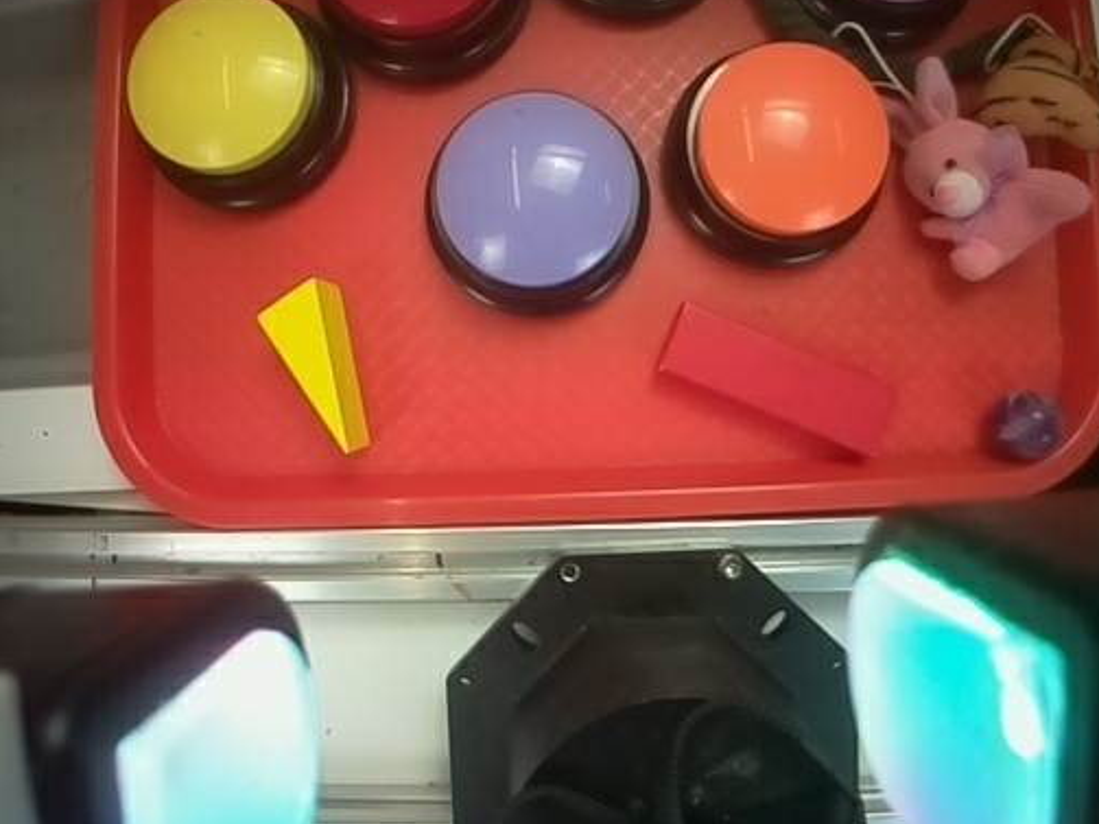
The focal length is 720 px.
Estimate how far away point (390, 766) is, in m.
0.261
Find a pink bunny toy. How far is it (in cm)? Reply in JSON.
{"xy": [979, 182], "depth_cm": 25.1}
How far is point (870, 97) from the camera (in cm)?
24.8
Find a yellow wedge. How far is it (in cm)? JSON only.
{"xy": [322, 361], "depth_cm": 24.7}
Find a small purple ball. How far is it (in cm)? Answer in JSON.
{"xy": [1023, 422], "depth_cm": 25.9}
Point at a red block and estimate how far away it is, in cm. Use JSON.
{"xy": [778, 379], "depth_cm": 26.1}
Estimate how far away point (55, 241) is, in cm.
27.1
